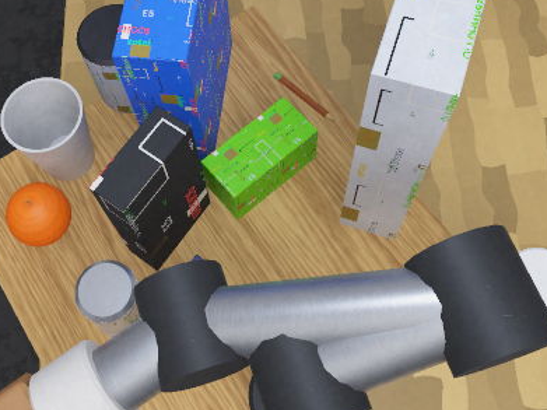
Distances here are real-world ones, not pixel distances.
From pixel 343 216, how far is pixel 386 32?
27.6cm

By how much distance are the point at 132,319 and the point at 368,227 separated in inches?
10.10

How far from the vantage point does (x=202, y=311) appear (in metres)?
0.512

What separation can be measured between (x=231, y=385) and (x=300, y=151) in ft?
0.770

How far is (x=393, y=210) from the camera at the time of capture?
0.680 metres

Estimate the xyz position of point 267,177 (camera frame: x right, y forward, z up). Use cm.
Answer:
(-0.6, 72.2, 2.8)

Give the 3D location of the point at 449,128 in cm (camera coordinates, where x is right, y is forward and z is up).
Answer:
(18.5, 79.5, 8.2)

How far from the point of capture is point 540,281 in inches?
22.89

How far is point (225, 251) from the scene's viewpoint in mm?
749

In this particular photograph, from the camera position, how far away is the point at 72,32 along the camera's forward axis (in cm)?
84.5

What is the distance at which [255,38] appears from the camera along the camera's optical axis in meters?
0.837

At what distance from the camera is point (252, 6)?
853mm

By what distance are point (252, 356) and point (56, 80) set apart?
1.178 feet

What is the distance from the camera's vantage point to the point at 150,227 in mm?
650

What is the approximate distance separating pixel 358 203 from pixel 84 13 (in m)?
0.415

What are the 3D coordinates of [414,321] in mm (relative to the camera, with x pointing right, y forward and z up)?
(87, 474, -72)

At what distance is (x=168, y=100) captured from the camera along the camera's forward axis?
2.074 feet
